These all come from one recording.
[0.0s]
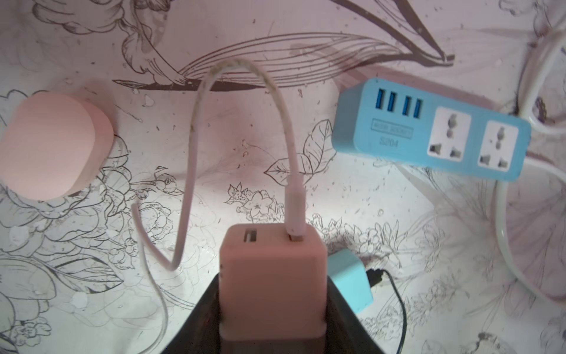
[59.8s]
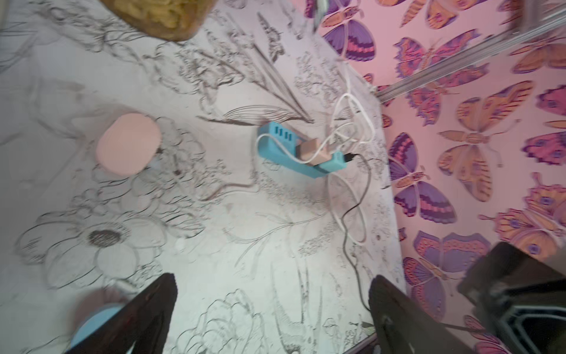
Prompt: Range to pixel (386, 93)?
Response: 0.807 m

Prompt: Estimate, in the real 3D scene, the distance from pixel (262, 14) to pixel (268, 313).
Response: 0.498 m

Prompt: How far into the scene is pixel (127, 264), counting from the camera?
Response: 0.186 m

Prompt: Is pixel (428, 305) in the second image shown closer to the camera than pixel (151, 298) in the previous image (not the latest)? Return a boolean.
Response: False

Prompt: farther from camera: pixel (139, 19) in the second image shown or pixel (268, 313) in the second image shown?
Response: Pixel (268, 313) in the second image shown

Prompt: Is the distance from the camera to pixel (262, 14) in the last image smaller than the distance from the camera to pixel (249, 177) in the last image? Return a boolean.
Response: False

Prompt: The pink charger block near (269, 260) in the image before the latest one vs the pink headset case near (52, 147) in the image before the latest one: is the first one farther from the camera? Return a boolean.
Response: False

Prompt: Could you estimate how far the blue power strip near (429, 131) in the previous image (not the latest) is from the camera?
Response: 0.146 m

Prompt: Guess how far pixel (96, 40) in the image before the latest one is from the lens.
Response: 0.128 m

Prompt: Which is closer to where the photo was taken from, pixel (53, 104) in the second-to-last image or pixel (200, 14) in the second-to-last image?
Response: Pixel (53, 104) in the second-to-last image

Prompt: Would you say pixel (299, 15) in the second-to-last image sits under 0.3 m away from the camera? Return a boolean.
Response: True

